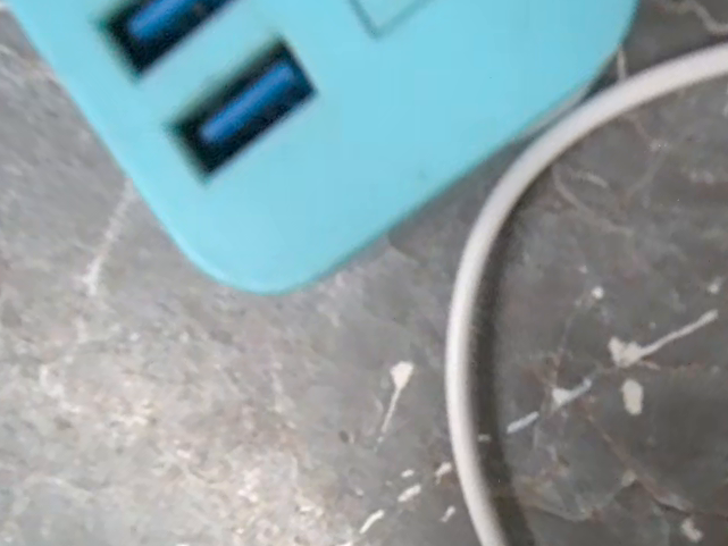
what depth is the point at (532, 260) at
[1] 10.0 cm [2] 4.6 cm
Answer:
1
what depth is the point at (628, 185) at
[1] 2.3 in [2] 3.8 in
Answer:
2
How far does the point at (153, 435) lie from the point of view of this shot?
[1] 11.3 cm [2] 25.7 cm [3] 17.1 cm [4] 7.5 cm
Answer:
1
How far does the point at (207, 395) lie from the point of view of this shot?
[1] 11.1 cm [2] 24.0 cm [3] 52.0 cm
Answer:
1
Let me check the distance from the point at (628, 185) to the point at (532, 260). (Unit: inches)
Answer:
0.6 in
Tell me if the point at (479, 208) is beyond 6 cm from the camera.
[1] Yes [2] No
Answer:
1
